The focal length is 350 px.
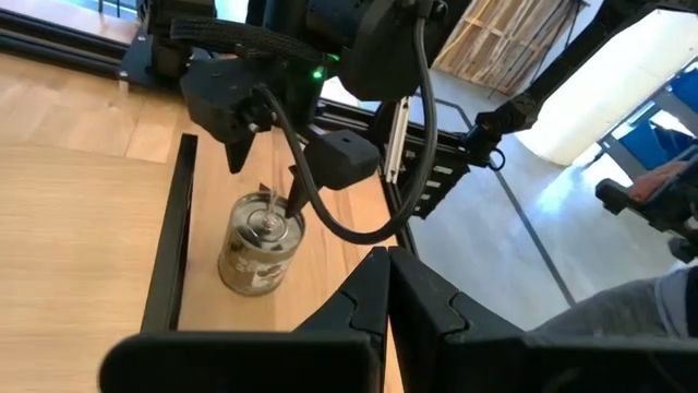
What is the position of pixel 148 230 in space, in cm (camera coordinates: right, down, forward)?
(-13.7, 2.0, 23.6)

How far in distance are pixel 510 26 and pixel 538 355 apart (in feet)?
13.231

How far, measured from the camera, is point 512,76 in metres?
3.702

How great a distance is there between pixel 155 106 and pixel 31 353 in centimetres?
42.5

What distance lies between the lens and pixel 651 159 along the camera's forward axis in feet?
10.228

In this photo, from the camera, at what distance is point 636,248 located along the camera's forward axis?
9.034 feet

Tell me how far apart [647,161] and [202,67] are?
13.158 ft

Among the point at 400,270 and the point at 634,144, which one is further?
the point at 634,144

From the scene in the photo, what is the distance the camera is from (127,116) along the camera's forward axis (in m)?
0.482

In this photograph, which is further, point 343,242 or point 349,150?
point 343,242

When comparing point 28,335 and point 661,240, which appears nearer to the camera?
point 28,335

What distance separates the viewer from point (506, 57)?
3.566 metres

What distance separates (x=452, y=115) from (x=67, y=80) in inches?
115.09

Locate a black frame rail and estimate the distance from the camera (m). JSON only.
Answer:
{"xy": [169, 251], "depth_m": 0.201}

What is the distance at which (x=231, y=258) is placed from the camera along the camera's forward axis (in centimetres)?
36.2

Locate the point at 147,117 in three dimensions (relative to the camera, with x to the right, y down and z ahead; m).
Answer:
(-0.290, -0.118, 0.498)

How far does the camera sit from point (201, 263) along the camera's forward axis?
39.2 cm

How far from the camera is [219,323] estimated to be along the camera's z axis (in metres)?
0.360
